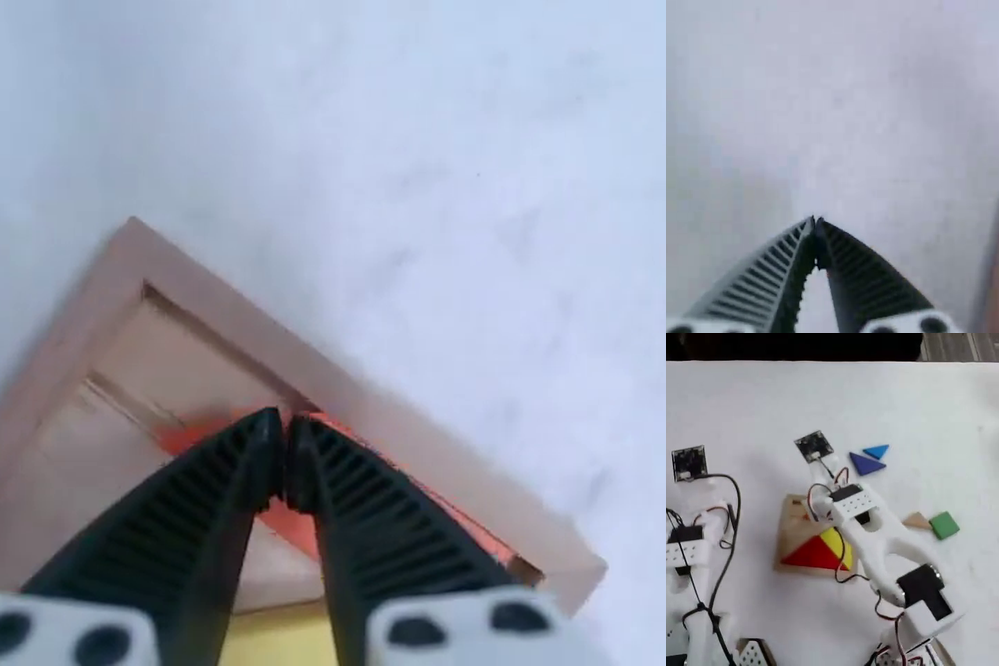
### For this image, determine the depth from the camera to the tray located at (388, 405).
The tray located at (388, 405) appears at a camera distance of 0.131 meters.

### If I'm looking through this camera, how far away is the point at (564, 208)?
The distance between the camera and the point at (564, 208) comes out to 0.131 meters.

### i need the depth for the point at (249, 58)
The depth of the point at (249, 58) is 0.128 meters.

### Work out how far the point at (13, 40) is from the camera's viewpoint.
The range from the camera to the point at (13, 40) is 0.127 meters.

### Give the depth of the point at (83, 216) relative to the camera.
Along the camera's viewing axis, the point at (83, 216) is 0.129 meters out.

